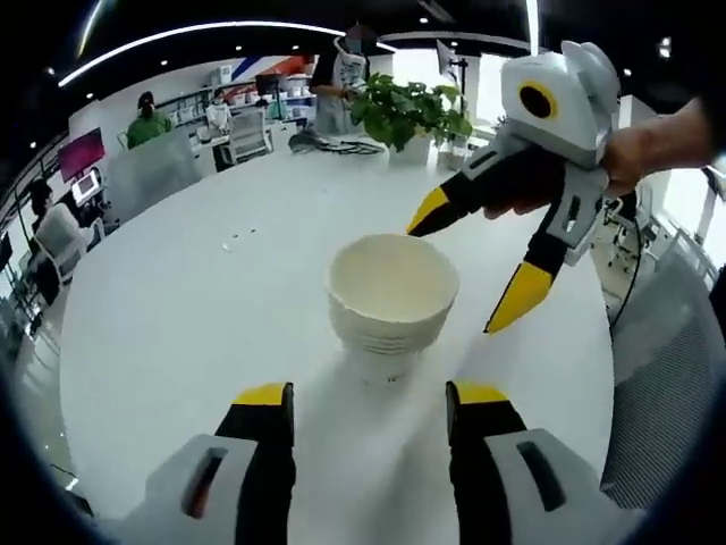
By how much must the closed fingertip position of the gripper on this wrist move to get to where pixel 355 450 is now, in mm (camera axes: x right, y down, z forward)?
(-8, 87, 22)

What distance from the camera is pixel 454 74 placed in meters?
1.509

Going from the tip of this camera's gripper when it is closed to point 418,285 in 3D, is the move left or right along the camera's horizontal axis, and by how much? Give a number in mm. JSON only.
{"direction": "right", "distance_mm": 27}

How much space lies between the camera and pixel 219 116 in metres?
2.546

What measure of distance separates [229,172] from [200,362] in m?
0.812

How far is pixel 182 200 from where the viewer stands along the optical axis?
1.875 feet

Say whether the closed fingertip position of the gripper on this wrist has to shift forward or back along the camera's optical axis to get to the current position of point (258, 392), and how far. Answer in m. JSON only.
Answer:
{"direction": "back", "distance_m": 0.038}

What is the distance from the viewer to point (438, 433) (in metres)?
0.155

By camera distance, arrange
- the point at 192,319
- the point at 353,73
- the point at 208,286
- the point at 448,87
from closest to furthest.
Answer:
1. the point at 192,319
2. the point at 208,286
3. the point at 448,87
4. the point at 353,73

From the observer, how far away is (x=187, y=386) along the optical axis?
168 mm

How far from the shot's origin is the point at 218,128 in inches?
102.16

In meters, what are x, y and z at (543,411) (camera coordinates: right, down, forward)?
(0.167, 0.134, 0.151)

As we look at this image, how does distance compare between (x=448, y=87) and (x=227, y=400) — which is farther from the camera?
(x=448, y=87)

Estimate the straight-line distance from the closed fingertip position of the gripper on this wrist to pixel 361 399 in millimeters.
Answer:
81

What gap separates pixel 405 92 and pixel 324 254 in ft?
1.799

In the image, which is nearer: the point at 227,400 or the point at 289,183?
the point at 227,400

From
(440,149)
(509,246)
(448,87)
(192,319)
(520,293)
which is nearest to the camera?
(520,293)

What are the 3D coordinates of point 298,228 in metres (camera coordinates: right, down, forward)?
(-0.118, -0.071, 0.389)

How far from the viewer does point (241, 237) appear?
0.374m

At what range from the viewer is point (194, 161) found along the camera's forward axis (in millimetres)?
787

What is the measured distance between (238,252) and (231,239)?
0.056 meters

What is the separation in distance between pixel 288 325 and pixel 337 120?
140.0cm

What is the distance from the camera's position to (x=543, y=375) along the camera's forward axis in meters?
0.181

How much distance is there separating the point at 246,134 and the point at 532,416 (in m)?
3.050

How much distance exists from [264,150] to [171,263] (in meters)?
2.711

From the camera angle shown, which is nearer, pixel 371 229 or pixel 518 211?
pixel 518 211

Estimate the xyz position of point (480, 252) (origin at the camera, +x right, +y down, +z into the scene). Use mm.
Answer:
(172, -28, 341)
